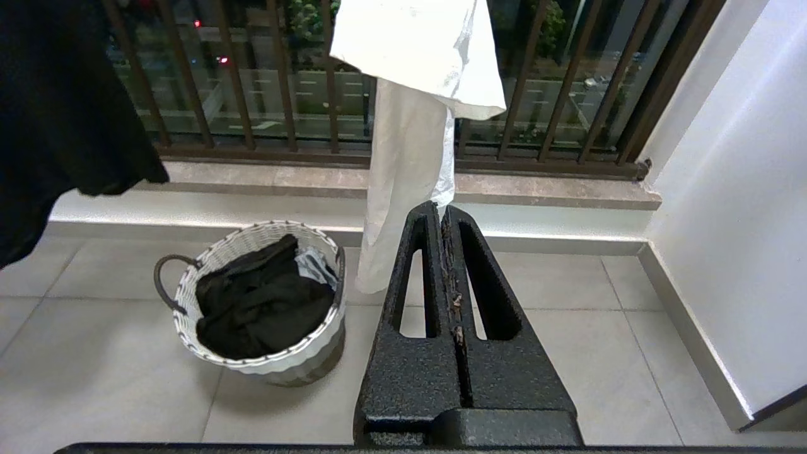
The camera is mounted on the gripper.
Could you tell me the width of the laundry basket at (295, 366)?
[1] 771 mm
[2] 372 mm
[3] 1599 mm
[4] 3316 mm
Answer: [2]
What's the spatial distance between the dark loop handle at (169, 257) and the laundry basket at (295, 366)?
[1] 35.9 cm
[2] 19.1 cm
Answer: [1]
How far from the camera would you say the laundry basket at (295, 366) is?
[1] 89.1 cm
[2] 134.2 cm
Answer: [1]
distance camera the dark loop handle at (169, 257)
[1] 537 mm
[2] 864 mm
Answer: [2]
